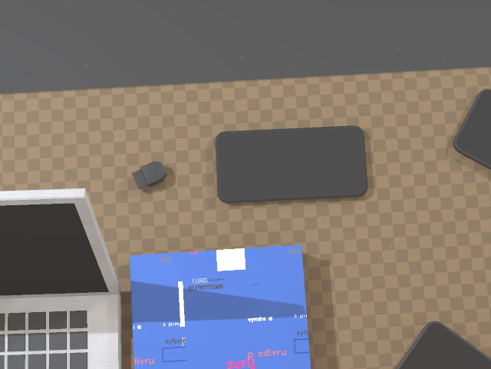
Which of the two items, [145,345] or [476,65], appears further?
[476,65]

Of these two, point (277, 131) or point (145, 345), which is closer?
point (145, 345)

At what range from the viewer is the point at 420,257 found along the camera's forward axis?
2.763ft

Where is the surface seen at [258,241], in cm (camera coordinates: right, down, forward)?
(1.3, 5.4, 84.4)

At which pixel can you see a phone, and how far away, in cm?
(291, 164), 84.9 cm

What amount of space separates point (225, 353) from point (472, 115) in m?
0.33

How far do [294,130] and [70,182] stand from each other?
8.76 inches

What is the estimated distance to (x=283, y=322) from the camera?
80.3cm

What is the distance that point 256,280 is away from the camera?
2.657 feet

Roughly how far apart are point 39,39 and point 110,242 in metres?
1.00

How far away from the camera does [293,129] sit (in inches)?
33.67

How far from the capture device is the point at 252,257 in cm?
81.4

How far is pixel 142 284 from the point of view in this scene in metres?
0.81

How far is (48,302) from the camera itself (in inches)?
32.33

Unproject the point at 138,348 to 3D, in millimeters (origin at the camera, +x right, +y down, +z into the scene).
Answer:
(-97, 148, 799)

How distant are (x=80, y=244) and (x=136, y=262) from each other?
10.2 centimetres

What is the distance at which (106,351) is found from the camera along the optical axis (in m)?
0.81

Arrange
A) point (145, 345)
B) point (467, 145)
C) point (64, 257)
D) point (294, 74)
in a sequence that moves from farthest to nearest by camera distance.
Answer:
point (294, 74)
point (467, 145)
point (145, 345)
point (64, 257)
